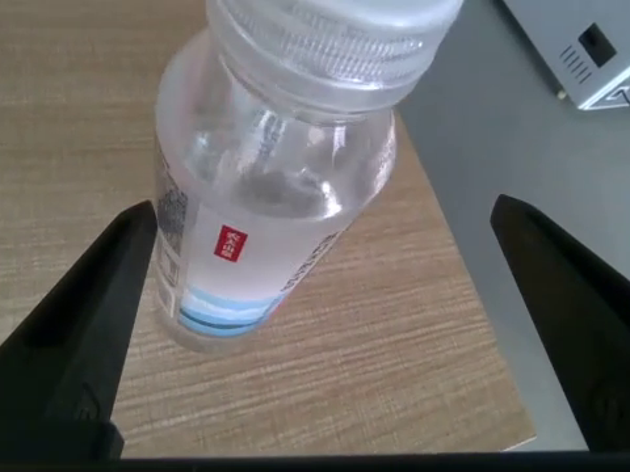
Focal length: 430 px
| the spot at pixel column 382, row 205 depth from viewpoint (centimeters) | 31.9 |
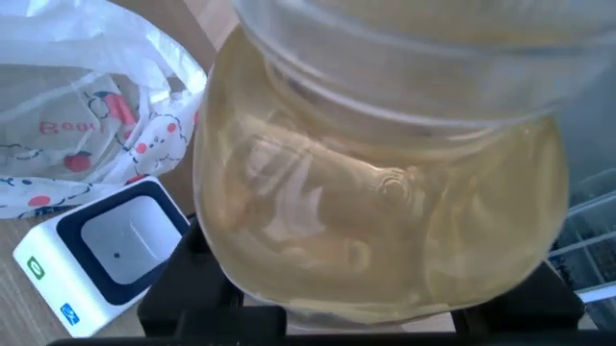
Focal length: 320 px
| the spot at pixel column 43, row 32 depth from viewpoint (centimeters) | 32.8 |
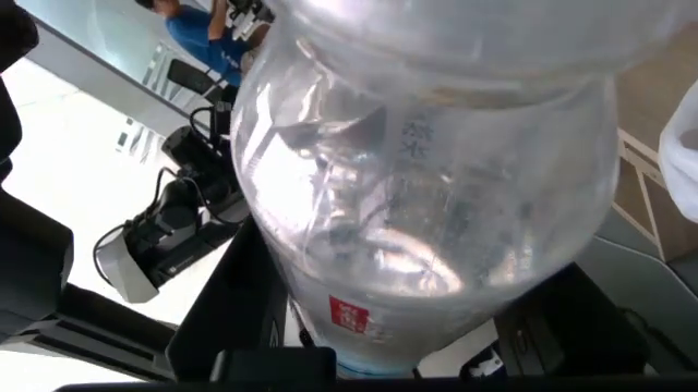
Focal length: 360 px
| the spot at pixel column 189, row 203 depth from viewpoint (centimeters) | 59.1 |
